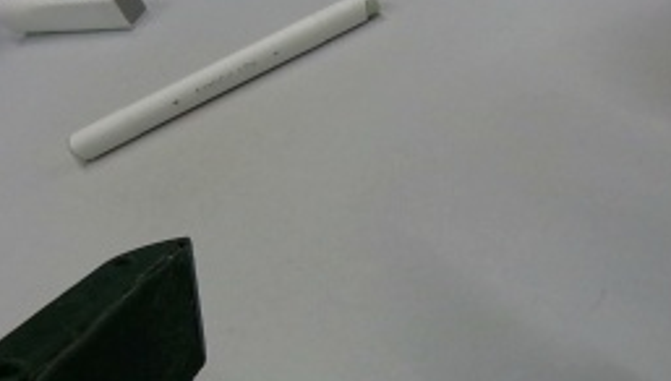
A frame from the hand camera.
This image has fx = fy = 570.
Q: Estimate depth: pixel (19, 3).
A) 35.3 centimetres
B) 64.5 centimetres
C) 118.1 centimetres
A: A)
Q: Please give distance of pixel (19, 3) from pixel (646, 134).
A) 62.5 centimetres
B) 10.1 centimetres
C) 18.5 centimetres
D) 34.0 centimetres
A: D)
Q: What distance is there between pixel (356, 87) and pixel (301, 246)?
A) 7.8 centimetres
B) 5.2 centimetres
C) 3.5 centimetres
A: A)
